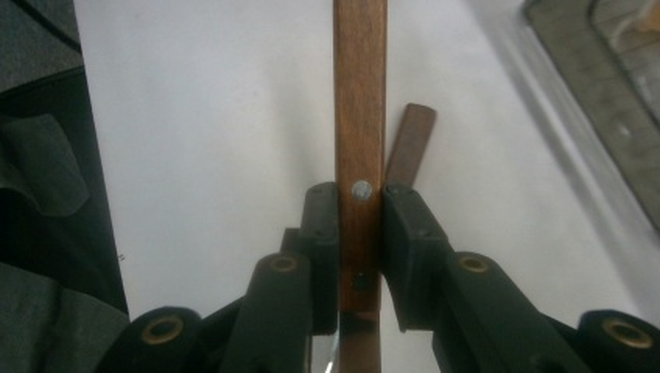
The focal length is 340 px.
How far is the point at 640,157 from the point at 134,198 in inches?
9.53

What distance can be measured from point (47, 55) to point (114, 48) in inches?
41.76

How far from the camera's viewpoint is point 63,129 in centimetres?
24.3

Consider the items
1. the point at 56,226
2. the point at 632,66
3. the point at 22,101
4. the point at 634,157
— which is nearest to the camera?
the point at 634,157

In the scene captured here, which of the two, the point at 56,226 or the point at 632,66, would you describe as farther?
the point at 56,226

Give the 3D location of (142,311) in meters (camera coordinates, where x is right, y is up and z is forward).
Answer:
(-0.089, -0.060, 0.161)

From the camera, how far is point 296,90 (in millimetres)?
184

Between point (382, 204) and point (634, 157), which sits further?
point (634, 157)

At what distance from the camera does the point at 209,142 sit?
0.18 meters

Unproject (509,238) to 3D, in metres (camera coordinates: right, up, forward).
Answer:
(0.087, -0.025, 0.162)

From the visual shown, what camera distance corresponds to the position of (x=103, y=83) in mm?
189

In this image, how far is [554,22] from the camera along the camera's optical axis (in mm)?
170

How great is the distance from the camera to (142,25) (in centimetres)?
19.7

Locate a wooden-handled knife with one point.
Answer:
(358, 117)

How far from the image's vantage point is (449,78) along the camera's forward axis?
183mm

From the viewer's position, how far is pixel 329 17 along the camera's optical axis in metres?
0.19

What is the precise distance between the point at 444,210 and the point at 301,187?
72 millimetres

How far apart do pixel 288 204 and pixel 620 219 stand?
16.1 centimetres
